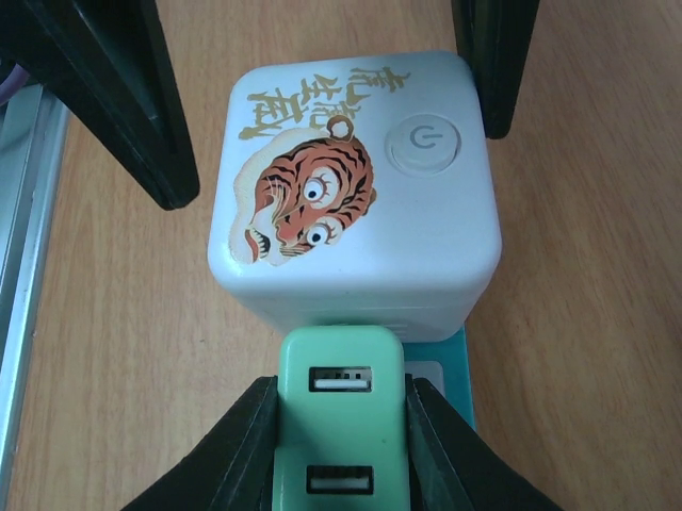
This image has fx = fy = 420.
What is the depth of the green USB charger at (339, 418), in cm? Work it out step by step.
Actual span ≈ 2.1 cm
Edges: (279, 418), (404, 418)
Span in the image = 404 - 279 = 125 px
Distance = focal length · actual span / span in the image = 420 · 2.1 / 125 = 7.1 cm
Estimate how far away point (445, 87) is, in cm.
8.7
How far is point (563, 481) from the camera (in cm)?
13.3
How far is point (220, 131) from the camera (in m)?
0.212
